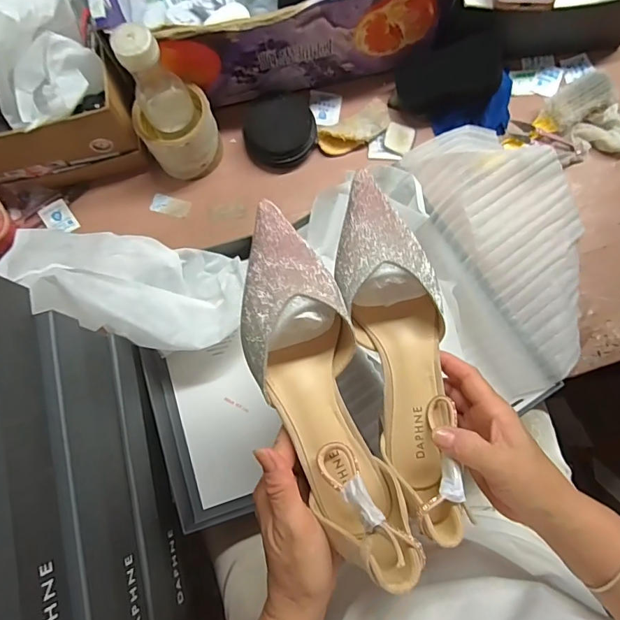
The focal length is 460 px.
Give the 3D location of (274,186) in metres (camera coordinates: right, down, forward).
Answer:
(-0.043, -0.162, 0.611)

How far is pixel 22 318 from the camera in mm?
374

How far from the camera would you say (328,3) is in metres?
0.500

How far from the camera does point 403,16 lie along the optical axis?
1.771ft

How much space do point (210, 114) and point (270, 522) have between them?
46.7 centimetres

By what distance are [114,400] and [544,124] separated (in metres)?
0.618

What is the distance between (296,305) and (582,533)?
260mm

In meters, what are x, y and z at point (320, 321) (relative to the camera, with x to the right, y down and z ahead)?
(0.009, 0.009, 0.326)

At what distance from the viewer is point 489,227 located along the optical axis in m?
0.461

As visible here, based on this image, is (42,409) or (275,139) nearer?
(42,409)

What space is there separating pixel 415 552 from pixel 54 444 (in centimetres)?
27.8

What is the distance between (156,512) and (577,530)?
15.01 inches

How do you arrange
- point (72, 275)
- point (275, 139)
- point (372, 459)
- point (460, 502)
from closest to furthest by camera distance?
point (460, 502) → point (372, 459) → point (72, 275) → point (275, 139)

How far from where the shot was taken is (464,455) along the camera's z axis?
1.007ft

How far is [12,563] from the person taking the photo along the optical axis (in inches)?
11.04

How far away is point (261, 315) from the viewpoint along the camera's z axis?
1.031ft

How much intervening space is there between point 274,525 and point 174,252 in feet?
1.120

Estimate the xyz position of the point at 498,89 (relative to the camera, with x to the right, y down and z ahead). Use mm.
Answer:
(247, -283, 584)

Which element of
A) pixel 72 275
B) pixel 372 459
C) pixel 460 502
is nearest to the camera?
pixel 460 502

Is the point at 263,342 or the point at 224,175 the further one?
the point at 224,175

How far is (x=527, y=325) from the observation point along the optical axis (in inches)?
17.67

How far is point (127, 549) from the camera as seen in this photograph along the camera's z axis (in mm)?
404

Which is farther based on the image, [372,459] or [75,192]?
[75,192]
